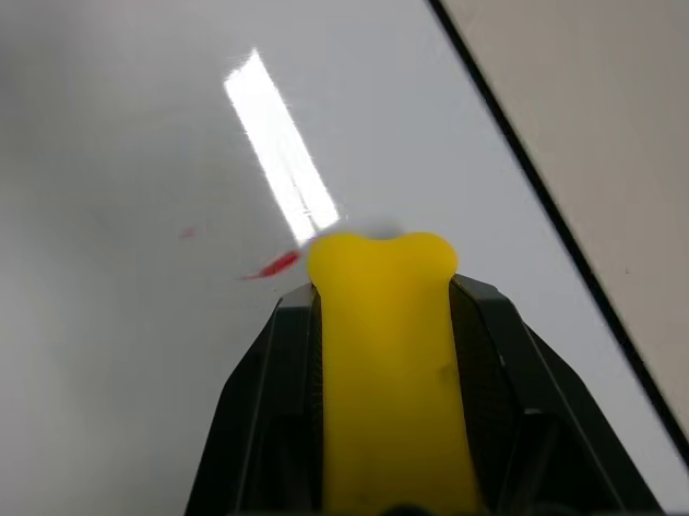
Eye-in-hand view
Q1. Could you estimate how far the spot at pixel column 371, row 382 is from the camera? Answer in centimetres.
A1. ~8 centimetres

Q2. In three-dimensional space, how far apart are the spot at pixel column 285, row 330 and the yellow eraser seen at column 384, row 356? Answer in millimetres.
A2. ~21 millimetres

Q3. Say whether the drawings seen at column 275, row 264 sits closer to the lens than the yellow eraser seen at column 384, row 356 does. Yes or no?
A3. no

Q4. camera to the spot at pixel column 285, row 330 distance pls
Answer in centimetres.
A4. ~7 centimetres

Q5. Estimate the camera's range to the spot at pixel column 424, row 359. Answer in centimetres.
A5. ~8 centimetres

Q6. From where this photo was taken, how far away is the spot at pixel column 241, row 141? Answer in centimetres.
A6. ~11 centimetres

